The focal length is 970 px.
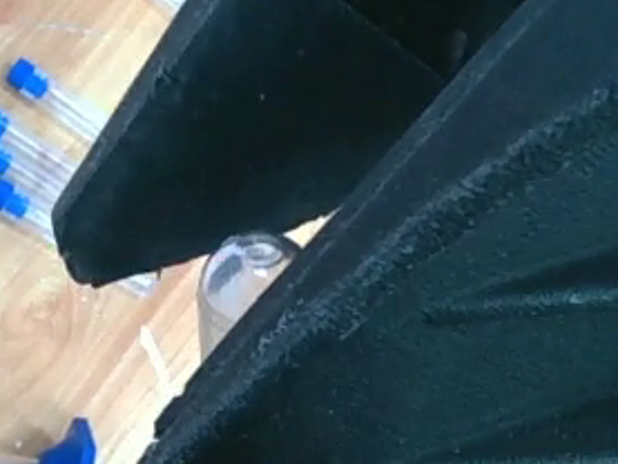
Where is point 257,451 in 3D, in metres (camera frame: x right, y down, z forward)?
(-0.005, 0.021, 0.090)

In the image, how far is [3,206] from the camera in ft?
1.344

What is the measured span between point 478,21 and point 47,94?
1.144 feet

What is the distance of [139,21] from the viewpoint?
480mm

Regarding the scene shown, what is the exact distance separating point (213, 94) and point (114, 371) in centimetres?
32.7

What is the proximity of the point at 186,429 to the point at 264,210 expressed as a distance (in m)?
0.045

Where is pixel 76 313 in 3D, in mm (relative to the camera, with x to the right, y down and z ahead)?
(-103, 36, 422)

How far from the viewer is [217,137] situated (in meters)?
0.119

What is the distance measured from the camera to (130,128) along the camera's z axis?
114 mm

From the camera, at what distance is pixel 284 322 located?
0.279 ft

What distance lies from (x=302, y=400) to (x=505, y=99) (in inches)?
1.24

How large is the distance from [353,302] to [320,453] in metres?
0.019

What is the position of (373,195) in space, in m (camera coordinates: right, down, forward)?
(0.005, -0.003, 0.084)

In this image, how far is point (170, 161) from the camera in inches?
4.67

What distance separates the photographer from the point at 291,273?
3.46 inches

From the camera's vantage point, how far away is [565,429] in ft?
0.333

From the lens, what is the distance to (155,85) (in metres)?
0.113

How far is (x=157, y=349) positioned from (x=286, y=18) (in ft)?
1.115
